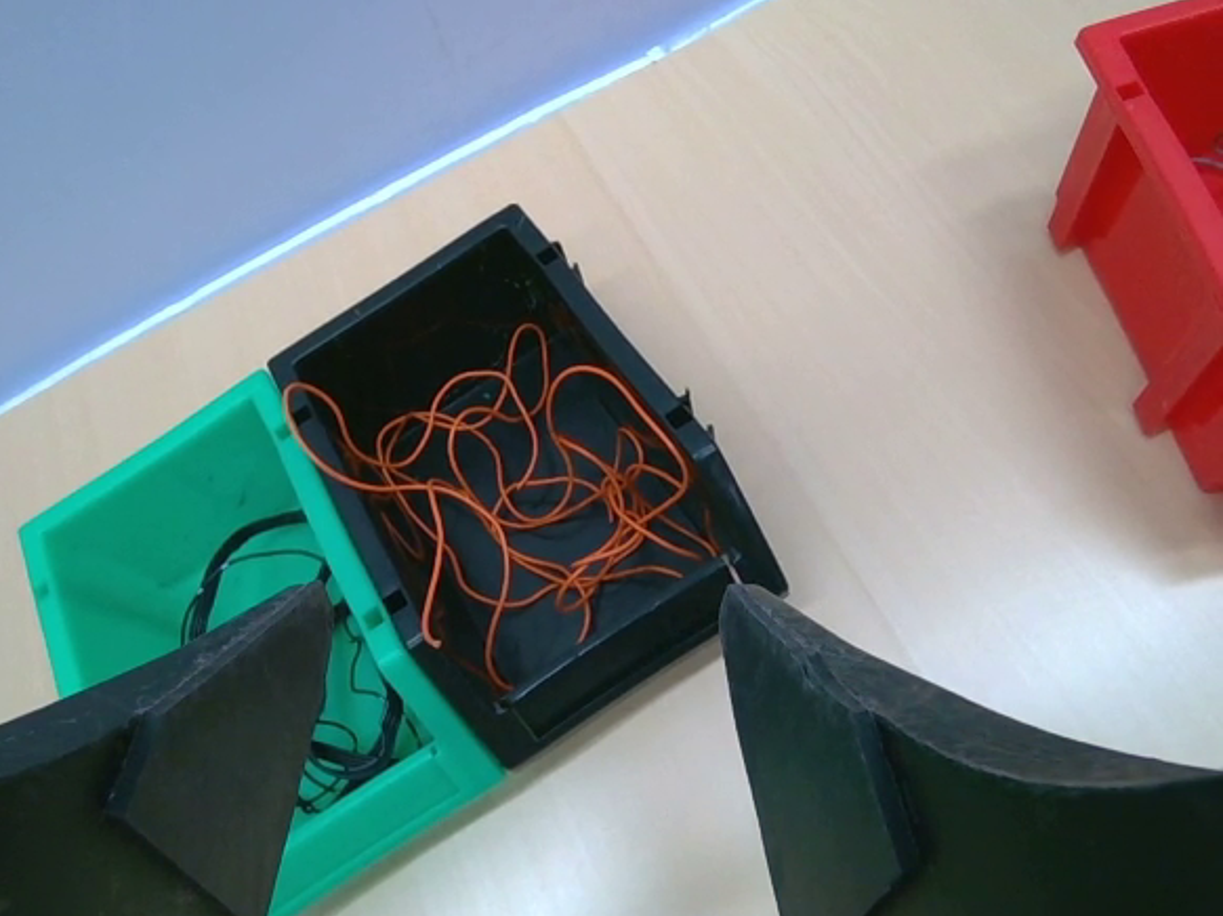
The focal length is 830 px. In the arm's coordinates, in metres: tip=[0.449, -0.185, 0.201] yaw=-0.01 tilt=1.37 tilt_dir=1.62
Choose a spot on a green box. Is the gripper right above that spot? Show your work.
Green box: pixel (118, 555)
Spot straight below the gripper: (669, 764)
Error right in the image ≈ -0.225 m
Error up in the image ≈ 0.089 m
Image right, in the arm's axes = (cos(yaw), sin(yaw)) = (cos(-0.01), sin(-0.01)) = (1.000, -0.010)
Image up, in the arm's axes = (-sin(yaw), cos(yaw)) = (0.010, 1.000)
Move = error right × image right + error up × image up = -0.225 × (1.000, -0.010) + 0.089 × (0.010, 1.000) = (-0.224, 0.091) m
Goal = tip + move = (0.449, -0.185) + (-0.224, 0.091) = (0.225, -0.094) m
Length of the move = √((-0.224)² + 0.091²) = 0.242 m
Lined up (within 0.02 m)? 0.242 ≥ 0.02, so no
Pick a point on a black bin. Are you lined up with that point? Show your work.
Black bin: pixel (446, 320)
Spot straight below the gripper: (669, 764)
Error right in the image ≈ -0.074 m
Error up in the image ≈ 0.174 m
Image right, in the arm's axes = (cos(yaw), sin(yaw)) = (cos(-0.01), sin(-0.01)) = (1.000, -0.010)
Image up, in the arm's axes = (-sin(yaw), cos(yaw)) = (0.010, 1.000)
Move = error right × image right + error up × image up = -0.074 × (1.000, -0.010) + 0.174 × (0.010, 1.000) = (-0.072, 0.175) m
Goal = tip + move = (0.449, -0.185) + (-0.072, 0.175) = (0.377, -0.010) m
Length of the move = √((-0.072)² + 0.175²) = 0.189 m
Lined up (within 0.02 m)? 0.189 ≥ 0.02, so no
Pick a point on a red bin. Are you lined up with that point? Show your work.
Red bin: pixel (1142, 188)
Spot straight below the gripper: (669, 764)
Error right in the image ≈ 0.185 m
Error up in the image ≈ 0.174 m
Image right, in the arm's axes = (cos(yaw), sin(yaw)) = (cos(-0.01), sin(-0.01)) = (1.000, -0.010)
Image up, in the arm's axes = (-sin(yaw), cos(yaw)) = (0.010, 1.000)
Move = error right × image right + error up × image up = 0.185 × (1.000, -0.010) + 0.174 × (0.010, 1.000) = (0.187, 0.172) m
Goal = tip + move = (0.449, -0.185) + (0.187, 0.172) = (0.636, -0.013) m
Length of the move = √(0.187² + 0.172²) = 0.254 m
Lined up (within 0.02 m)? 0.254 ≥ 0.02, so no
